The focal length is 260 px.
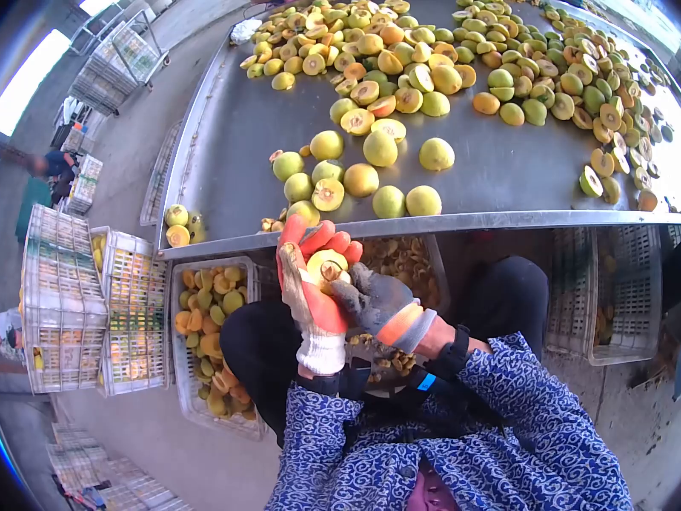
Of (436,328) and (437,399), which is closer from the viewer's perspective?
(436,328)

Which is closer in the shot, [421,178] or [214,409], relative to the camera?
[421,178]

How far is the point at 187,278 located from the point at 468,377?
2.655ft

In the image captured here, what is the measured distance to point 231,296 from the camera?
26.03 inches

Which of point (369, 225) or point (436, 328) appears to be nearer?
point (436, 328)

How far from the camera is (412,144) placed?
1.614 ft

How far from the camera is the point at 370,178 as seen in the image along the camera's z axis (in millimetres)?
463

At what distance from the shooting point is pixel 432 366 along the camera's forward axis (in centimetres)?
30.1

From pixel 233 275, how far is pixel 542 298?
702 mm

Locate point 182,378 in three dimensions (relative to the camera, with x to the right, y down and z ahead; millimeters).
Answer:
(-541, 405, 697)

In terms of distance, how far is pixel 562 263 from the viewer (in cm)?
58.8

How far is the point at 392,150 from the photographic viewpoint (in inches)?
16.84

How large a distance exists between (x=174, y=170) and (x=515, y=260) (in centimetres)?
79.9

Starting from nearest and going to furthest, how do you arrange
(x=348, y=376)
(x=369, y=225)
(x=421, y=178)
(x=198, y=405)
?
1. (x=348, y=376)
2. (x=369, y=225)
3. (x=421, y=178)
4. (x=198, y=405)

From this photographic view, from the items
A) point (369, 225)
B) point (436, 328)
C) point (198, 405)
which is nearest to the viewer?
point (436, 328)

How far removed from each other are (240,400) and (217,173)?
25.04 inches

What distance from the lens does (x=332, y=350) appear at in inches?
13.07

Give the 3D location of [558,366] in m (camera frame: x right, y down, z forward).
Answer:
(0.714, 0.366, 0.583)

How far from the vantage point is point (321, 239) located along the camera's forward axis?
35.4cm

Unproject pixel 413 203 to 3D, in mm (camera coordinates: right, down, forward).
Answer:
(120, -86, 417)

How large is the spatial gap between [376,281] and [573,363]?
0.83 m

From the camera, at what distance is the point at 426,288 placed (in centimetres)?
59.8

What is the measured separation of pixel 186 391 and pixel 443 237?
102.1 centimetres
